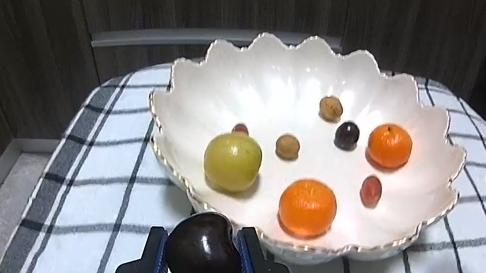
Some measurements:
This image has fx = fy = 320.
With a depth crop keeping only points closer than some threshold, which of the yellow-green fruit seen at (233, 156) or the dark cherry seen at (201, 253) could be kept while the other is removed?
The dark cherry.
If the robot collected items in top-down order as shown in the photo, which of the yellow-green fruit seen at (233, 156) or the dark cherry seen at (201, 253) would be collected later?
The dark cherry.
